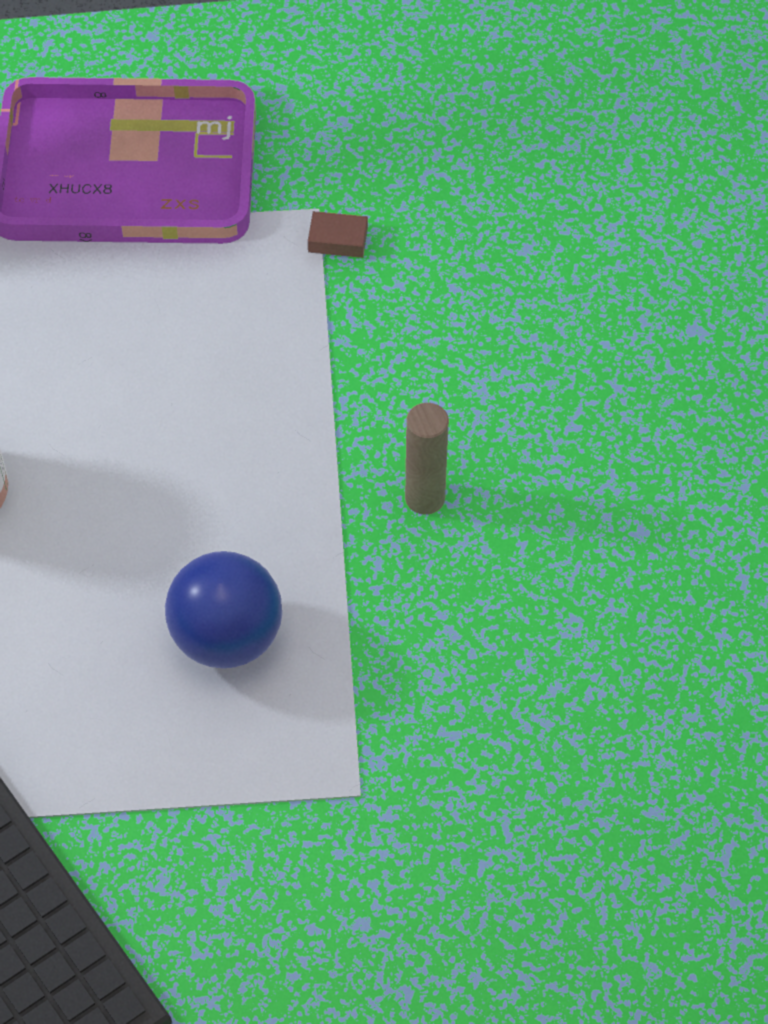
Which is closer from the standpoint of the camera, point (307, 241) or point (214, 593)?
point (214, 593)

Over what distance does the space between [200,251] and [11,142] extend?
15.6cm

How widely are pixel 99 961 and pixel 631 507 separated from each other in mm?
418

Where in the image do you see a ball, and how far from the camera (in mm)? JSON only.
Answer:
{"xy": [223, 609], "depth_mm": 1259}

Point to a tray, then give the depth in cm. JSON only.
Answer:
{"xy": [126, 160], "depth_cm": 150.1}

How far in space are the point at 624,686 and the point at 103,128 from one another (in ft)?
1.722

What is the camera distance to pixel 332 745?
1.286m

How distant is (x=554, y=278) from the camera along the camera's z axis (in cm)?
145.8

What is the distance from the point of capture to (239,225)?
1.461 metres

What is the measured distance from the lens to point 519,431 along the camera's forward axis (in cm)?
139.8

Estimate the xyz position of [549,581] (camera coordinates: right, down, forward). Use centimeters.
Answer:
(9.8, 4.1, 134.3)

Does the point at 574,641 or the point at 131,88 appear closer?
the point at 574,641

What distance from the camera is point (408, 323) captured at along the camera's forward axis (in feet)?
4.724

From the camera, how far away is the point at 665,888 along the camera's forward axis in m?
1.244

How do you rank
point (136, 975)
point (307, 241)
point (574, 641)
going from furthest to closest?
point (307, 241) → point (574, 641) → point (136, 975)

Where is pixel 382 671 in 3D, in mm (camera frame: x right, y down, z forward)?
(-1, 92, 1312)

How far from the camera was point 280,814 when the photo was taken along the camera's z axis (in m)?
1.266

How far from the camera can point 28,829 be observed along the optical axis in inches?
48.97

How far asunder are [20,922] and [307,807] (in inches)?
6.69
